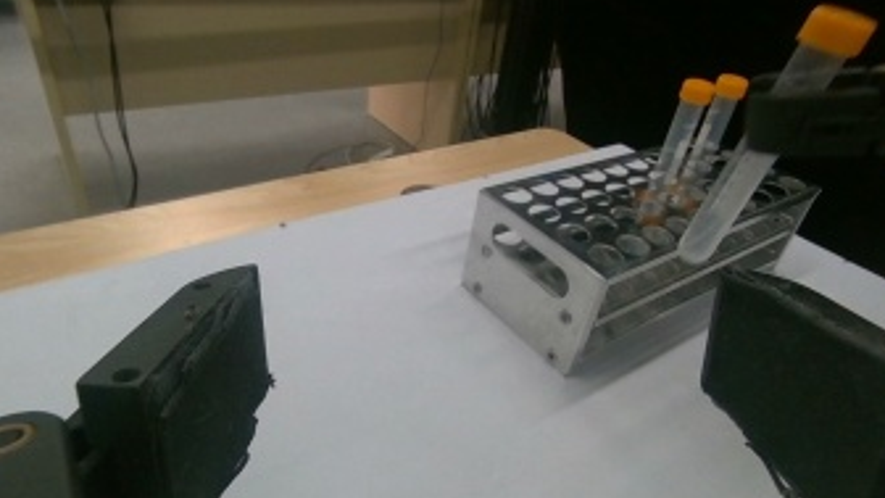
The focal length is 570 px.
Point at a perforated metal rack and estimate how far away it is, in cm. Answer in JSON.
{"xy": [575, 270], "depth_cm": 30.4}
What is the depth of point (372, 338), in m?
0.343
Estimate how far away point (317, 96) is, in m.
2.563
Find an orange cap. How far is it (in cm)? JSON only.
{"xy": [836, 32], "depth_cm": 19.7}
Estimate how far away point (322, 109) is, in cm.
246.0
